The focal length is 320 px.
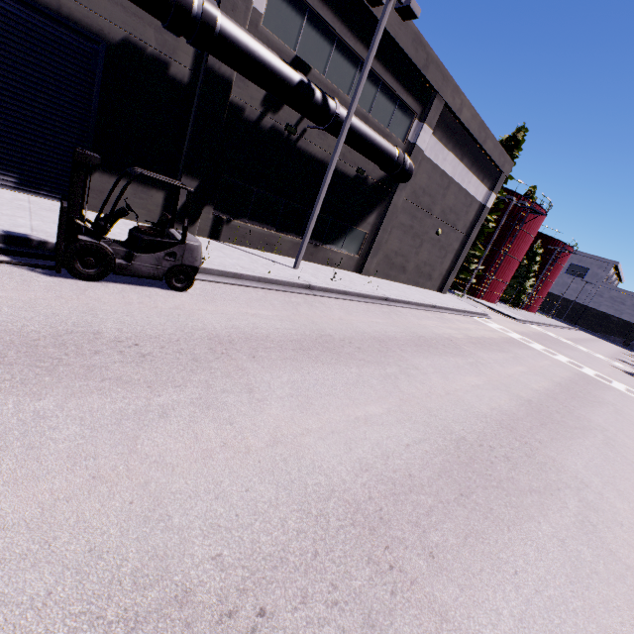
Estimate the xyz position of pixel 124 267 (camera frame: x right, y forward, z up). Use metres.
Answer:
(-3.82, 6.28, 0.97)

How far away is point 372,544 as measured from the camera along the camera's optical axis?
3094 millimetres

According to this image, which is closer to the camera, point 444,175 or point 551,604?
point 551,604

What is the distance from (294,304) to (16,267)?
239 inches

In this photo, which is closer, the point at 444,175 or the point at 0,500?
the point at 0,500

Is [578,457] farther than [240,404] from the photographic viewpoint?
Yes

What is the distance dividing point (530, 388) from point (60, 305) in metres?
12.5

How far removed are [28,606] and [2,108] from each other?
11.1m

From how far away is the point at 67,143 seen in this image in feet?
29.5

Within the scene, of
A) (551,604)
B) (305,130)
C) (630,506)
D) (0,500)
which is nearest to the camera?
(0,500)

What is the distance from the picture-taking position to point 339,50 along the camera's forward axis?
487 inches

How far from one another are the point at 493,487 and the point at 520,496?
0.45m

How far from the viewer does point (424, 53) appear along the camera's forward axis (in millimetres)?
14414

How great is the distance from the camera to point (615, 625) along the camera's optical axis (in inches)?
128

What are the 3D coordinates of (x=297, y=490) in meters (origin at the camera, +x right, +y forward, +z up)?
(-0.20, 3.35, -1.84)

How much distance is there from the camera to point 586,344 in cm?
3709

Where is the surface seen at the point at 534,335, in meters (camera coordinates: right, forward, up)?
(17.50, 25.52, -1.48)

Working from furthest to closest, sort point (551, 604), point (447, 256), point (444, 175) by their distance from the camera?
point (447, 256)
point (444, 175)
point (551, 604)

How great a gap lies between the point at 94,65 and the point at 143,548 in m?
11.6

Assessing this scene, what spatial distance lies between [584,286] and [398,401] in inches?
3580

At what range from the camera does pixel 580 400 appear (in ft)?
37.0

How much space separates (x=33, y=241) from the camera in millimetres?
6254

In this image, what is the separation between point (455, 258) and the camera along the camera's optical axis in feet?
84.7
